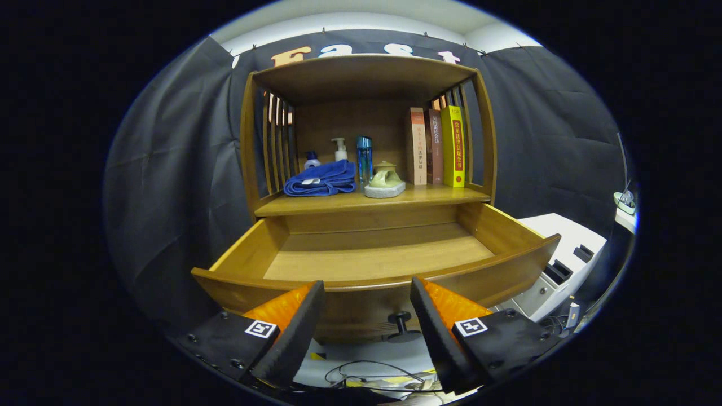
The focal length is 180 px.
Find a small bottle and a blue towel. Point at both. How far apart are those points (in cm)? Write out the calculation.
Small bottle: at (312, 162), depth ≈ 63.6 cm
Blue towel: at (329, 176), depth ≈ 47.2 cm
Difference in the image plane ≈ 14.1 cm
Depth difference = 63.6 - 47.2 = 16.4 cm
Straight-line distance = √(difference in the image plane² + depth difference²) = √(14.1² + 16.4²) = 21.6 cm
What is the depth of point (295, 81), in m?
0.35
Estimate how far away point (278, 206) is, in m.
0.40
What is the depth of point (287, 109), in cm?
51.1
